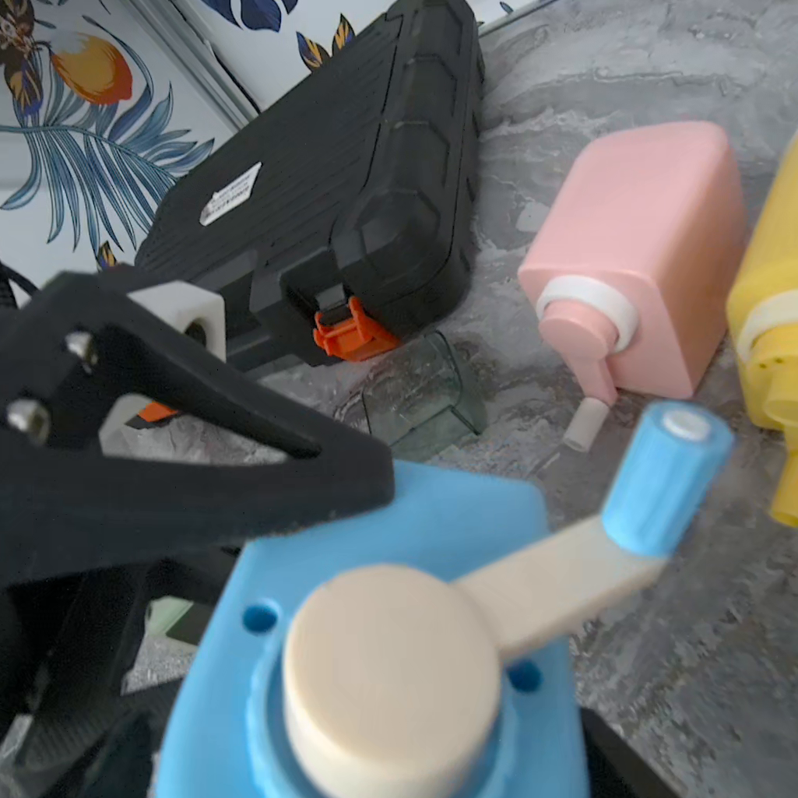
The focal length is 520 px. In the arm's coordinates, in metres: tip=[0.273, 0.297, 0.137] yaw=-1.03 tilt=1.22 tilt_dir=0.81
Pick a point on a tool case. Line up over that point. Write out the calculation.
Tool case: at (347, 189)
Spot straight below the gripper: (363, 742)
Error right in the picture ≈ -0.042 m
Error up in the picture ≈ 0.292 m
Picture right, in the arm's axes = (cos(yaw), sin(yaw)) = (cos(-1.03), sin(-1.03)) = (0.515, -0.857)
Picture up, in the arm's axes = (-sin(yaw), cos(yaw)) = (0.857, 0.515)
Move = error right * picture right + error up * picture up = -0.042 * (0.515, -0.857) + 0.292 * (0.857, 0.515) = (0.229, 0.186) m
Target = tip + move = (0.273, 0.297) + (0.229, 0.186) = (0.502, 0.483) m
Distance to move = sqrt(0.229^2 + 0.186^2) = 0.295 m
Lined up before the move (within 0.02 m)? 0.295 >= 0.02, so no
